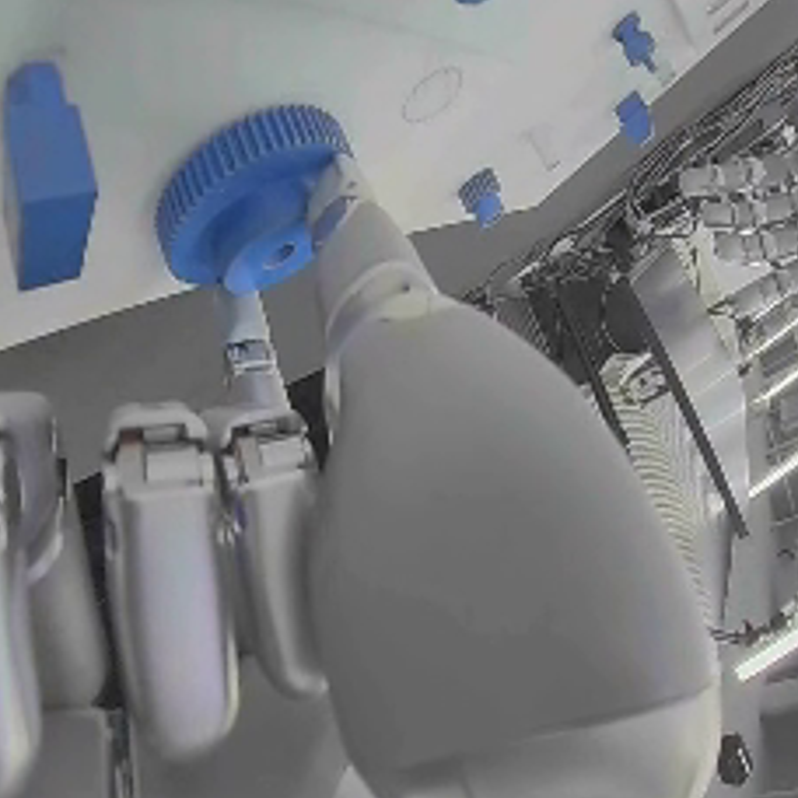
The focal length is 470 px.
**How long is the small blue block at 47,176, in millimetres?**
It's 31 mm long.

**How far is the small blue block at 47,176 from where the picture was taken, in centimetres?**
Approximately 5.9 cm.

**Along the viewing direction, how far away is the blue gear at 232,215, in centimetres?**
12.0 cm.

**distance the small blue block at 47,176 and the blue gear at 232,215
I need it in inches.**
Approximately 2.5 in.

